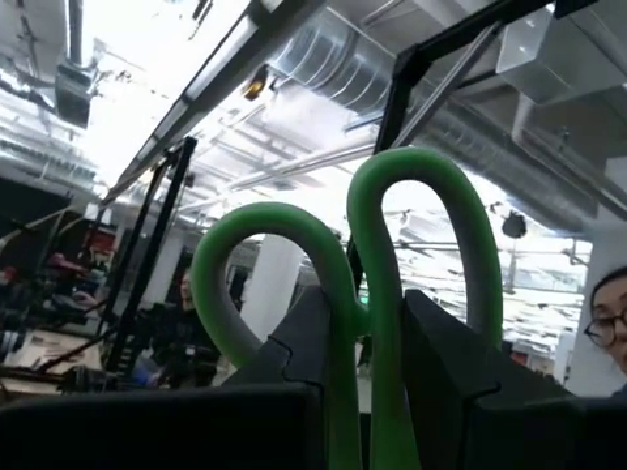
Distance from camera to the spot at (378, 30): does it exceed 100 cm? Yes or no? Yes.
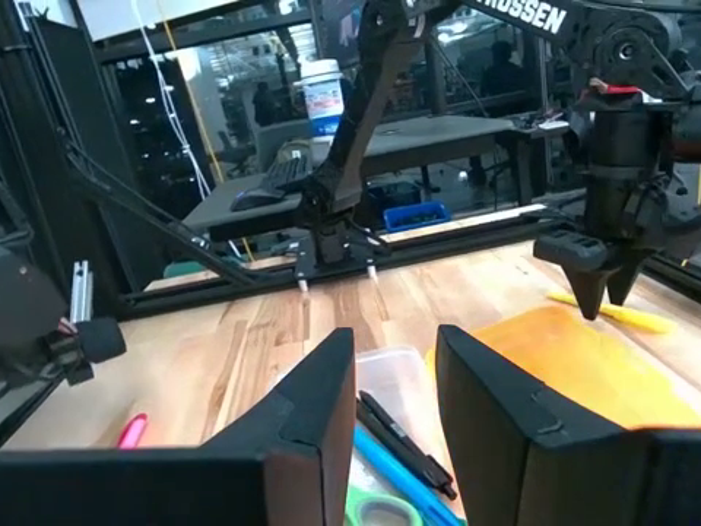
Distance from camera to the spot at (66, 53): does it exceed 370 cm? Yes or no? No.
